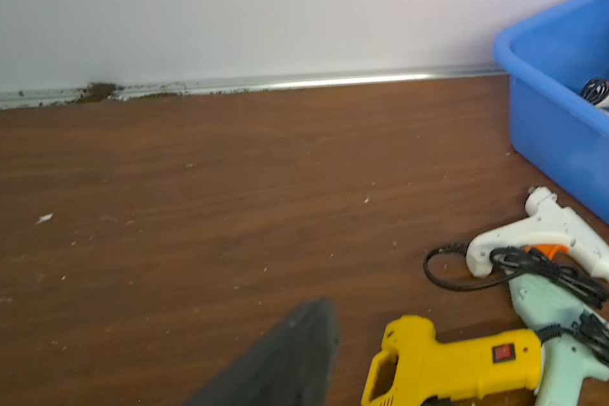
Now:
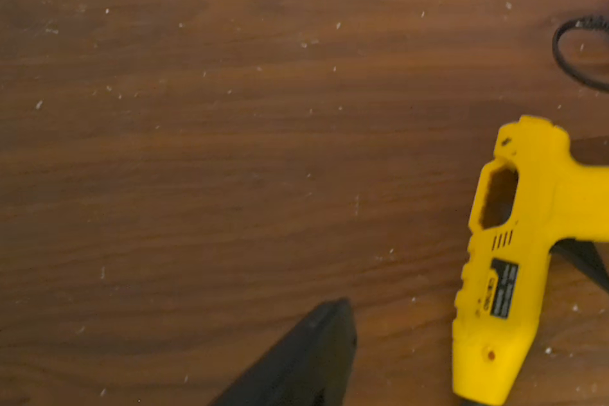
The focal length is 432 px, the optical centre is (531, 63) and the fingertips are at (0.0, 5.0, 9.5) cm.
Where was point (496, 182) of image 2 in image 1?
[383, 371]
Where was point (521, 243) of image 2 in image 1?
[399, 404]
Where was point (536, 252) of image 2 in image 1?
out of view
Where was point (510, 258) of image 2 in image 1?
out of view
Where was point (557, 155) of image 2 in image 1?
[425, 337]
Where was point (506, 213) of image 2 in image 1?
[389, 385]
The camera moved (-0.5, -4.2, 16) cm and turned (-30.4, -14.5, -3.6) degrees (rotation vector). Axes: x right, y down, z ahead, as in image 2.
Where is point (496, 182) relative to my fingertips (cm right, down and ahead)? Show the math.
Match in image 1: (383, 371)
Lens distortion: small, but non-square pixels can throw off triangulation
Depth ~ 19.3 cm
Right of the camera ~ -1.5 cm
Down from the camera ~ 5.0 cm
From the fingertips = (right, down, depth) - fingertips = (-1.5, 5.0, 19.3) - (0.0, 5.0, 9.5) = (-1.5, 0.0, 9.8) cm
Between the fingers? no
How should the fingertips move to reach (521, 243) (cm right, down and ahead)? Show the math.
Match in image 1: (399, 404)
Lens distortion: small, but non-square pixels can throw off triangulation
Depth ~ 17.6 cm
Right of the camera ~ -0.4 cm
Down from the camera ~ 6.8 cm
From the fingertips = (right, down, depth) - fingertips = (-0.4, 6.8, 17.6) - (0.0, 5.0, 9.5) = (-0.4, 1.8, 8.1) cm
Between the fingers? no
